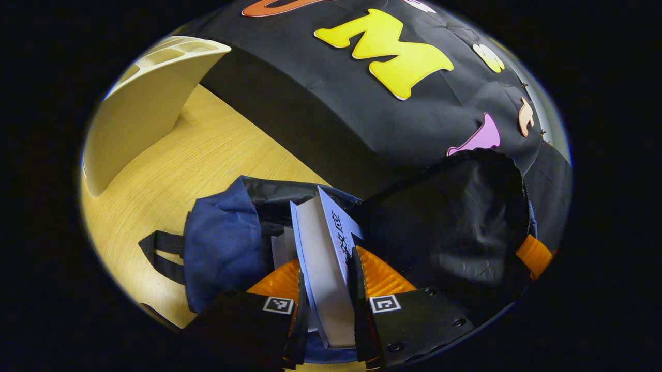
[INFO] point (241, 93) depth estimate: 34.0 cm.
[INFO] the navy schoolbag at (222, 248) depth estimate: 13.5 cm.
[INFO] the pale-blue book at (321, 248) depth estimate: 12.2 cm.
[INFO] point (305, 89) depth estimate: 33.7 cm.
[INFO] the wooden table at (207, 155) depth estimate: 22.0 cm.
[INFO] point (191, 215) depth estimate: 13.0 cm.
